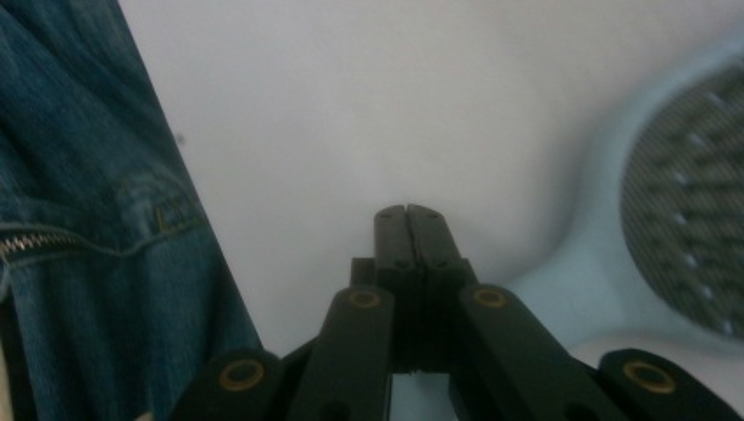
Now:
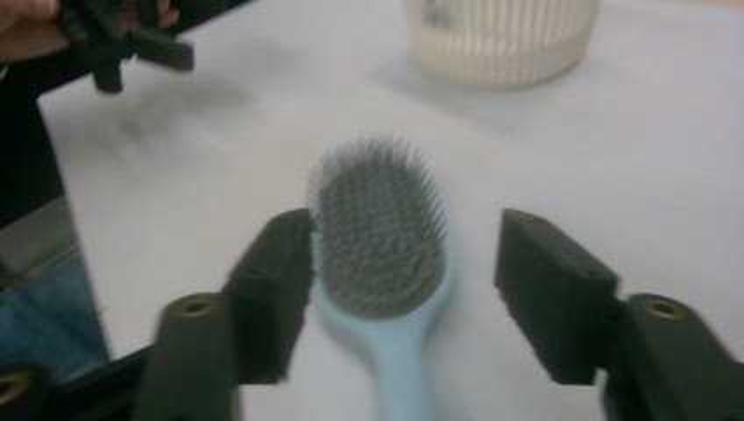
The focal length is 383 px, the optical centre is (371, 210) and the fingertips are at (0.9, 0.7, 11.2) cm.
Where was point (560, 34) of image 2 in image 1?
out of view
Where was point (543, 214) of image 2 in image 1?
out of view
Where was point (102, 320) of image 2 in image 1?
[186, 164]
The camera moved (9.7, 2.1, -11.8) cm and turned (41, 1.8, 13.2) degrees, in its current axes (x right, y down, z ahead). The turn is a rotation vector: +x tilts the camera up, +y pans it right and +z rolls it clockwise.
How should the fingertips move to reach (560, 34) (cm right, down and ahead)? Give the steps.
Match in image 1: out of view, so can't triangulate
Estimated depth ≈ 26.1 cm
Right of the camera ≈ 13.0 cm
Down from the camera ≈ -12.1 cm
Offset = (right, down, depth) − fingertips = (13.0, -12.1, 26.1) − (0.9, 0.7, 11.2) = (12.1, -12.8, 14.9) cm
Would closing now pinch that exact spot? no
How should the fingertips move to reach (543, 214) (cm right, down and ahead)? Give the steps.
Match in image 1: out of view, so can't triangulate
Estimated depth ≈ 20.6 cm
Right of the camera = (x − centre x) × depth ÷ focal length = (543 − 371) × 20.6 ÷ 383 = 9.3 cm
Down from the camera = (y − centre y) × depth ÷ focal length = (214 − 210) × 20.6 ÷ 383 = 0.2 cm
Offset = (right, down, depth) − fingertips = (9.3, 0.2, 20.6) − (0.9, 0.7, 11.2) = (8.4, -0.5, 9.4) cm
Would closing now pinch that exact spot? no
